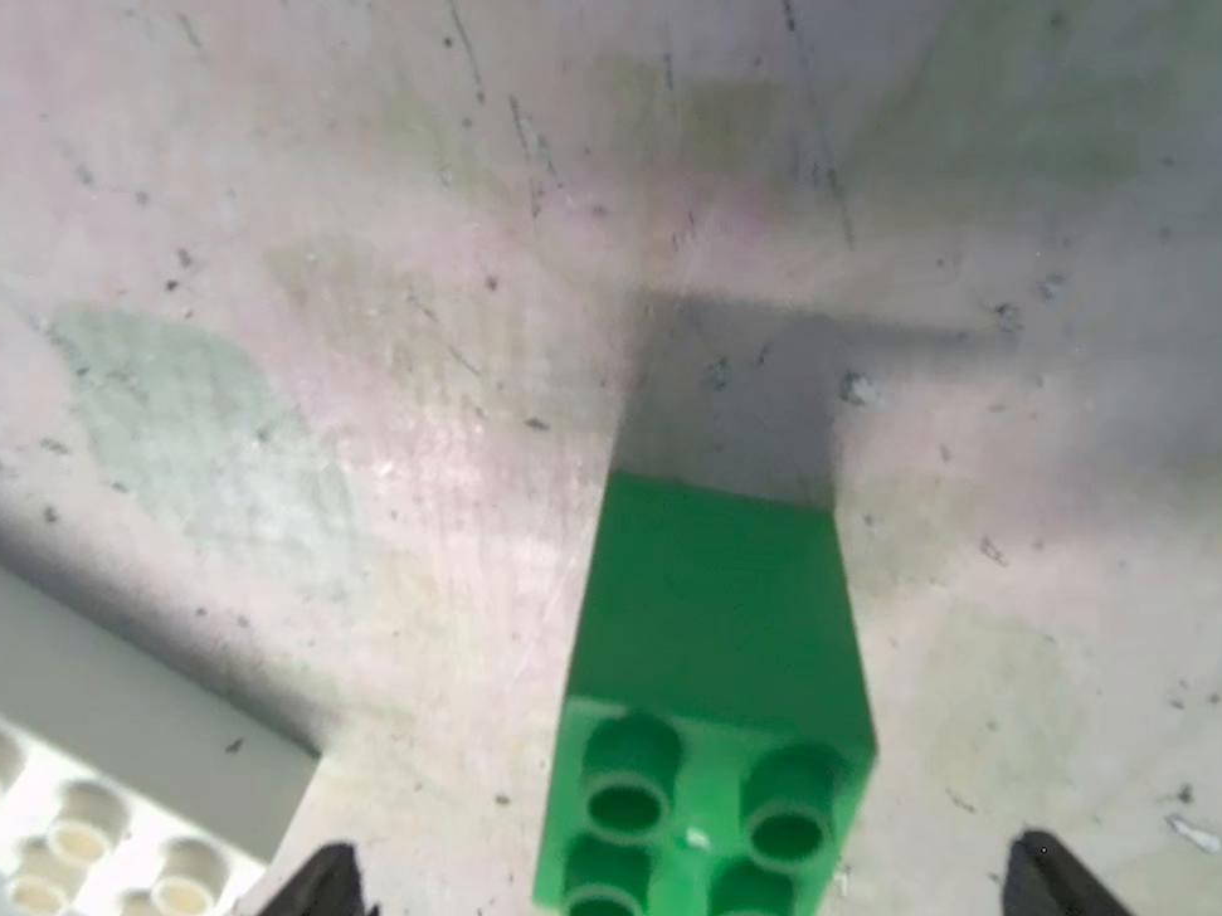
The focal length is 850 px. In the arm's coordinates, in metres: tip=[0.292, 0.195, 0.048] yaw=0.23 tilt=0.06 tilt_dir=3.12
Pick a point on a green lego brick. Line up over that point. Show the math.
Green lego brick: pixel (715, 748)
Where the gripper would land: (671, 871)
Gap right in the image ≈ 0.004 m
Gap up in the image ≈ 0.022 m
Image right, in the arm's axes = (cos(yaw), sin(yaw)) = (cos(0.23), sin(0.23)) = (0.974, 0.228)
Image up, in the arm's axes = (-sin(yaw), cos(yaw)) = (-0.228, 0.974)
Move = gap right * image right + gap up * image up = 0.004 * (0.974, 0.228) + 0.022 * (-0.228, 0.974) = (-0.001, 0.022) m
Target = tip + move = (0.292, 0.195) + (-0.001, 0.022) = (0.291, 0.217) m
Length of the move = sqrt((-0.001)^2 + 0.022^2) = 0.022 m
Lined up already (within 0.02 m)? 0.022 >= 0.02, so no
